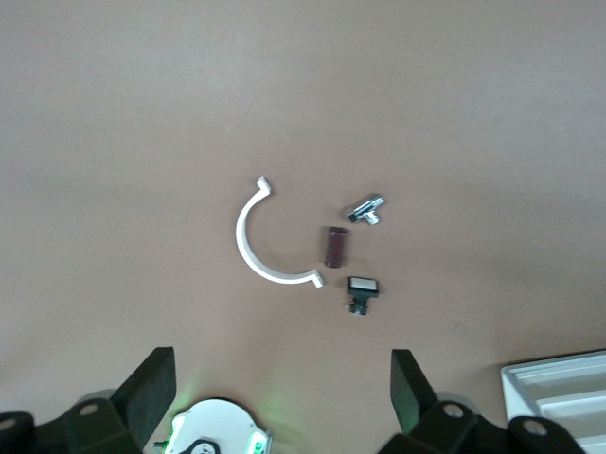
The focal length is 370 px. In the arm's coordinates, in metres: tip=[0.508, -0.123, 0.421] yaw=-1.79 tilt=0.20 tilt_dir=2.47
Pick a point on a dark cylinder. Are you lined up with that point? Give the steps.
Dark cylinder: at (337, 234)
Where the gripper would land: (322, 197)
Gap right in the picture ≈ 0.023 m
Gap up in the picture ≈ -0.053 m
Picture right, in the arm's axes = (cos(yaw), sin(yaw)) = (cos(-1.79), sin(-1.79)) = (-0.217, -0.976)
Picture up, in the arm's axes = (-sin(yaw), cos(yaw)) = (0.976, -0.217)
Move = gap right · picture right + gap up · picture up = 0.023 · (-0.217, -0.976) + (-0.053) · (0.976, -0.217) = (-0.057, -0.011) m
Target = tip + move = (0.508, -0.123) + (-0.057, -0.011) = (0.451, -0.134) m
Distance to move = √((-0.057)² + (-0.011)²) = 0.058 m
Lined up (within 0.02 m)? 0.058 ≥ 0.02, so no
